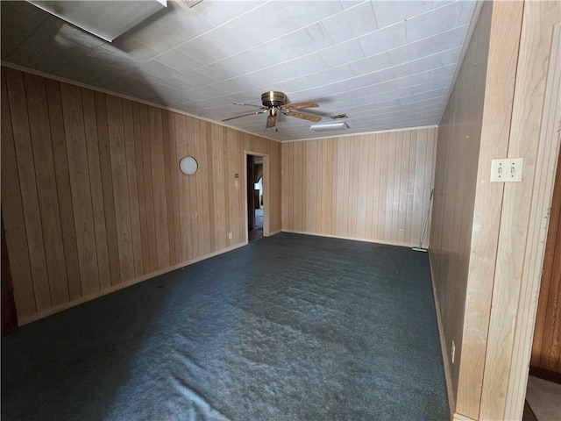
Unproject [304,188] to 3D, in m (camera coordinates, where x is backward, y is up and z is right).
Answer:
(-5.43, 0.54, 0.58)

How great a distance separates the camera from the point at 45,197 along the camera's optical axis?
2.17 metres

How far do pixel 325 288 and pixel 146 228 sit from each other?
244 centimetres

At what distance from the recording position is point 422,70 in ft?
6.73

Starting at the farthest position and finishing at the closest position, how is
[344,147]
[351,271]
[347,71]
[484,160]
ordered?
[344,147], [351,271], [347,71], [484,160]

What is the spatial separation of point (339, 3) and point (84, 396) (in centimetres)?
277

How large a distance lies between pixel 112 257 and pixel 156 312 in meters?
0.98

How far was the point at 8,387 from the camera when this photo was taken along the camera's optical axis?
1.43 metres

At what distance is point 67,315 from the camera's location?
2.22m

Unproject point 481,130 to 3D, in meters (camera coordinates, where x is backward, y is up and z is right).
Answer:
(-1.05, 0.37, 0.93)

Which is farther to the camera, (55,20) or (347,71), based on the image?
(347,71)

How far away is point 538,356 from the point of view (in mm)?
1519

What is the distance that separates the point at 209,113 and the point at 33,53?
1.83 m

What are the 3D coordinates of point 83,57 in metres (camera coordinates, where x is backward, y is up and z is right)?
(-1.87, 1.26, -1.63)

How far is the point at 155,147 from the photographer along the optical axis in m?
3.05

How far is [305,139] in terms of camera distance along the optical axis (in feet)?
17.1

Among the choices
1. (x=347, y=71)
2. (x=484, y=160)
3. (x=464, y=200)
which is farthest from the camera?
(x=347, y=71)

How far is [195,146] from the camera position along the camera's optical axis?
11.7 feet

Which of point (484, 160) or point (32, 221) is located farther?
point (32, 221)

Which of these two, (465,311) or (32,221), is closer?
(465,311)

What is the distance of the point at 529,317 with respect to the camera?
103cm

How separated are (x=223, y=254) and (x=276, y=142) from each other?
2909 mm

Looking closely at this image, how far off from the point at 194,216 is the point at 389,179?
3.67 meters
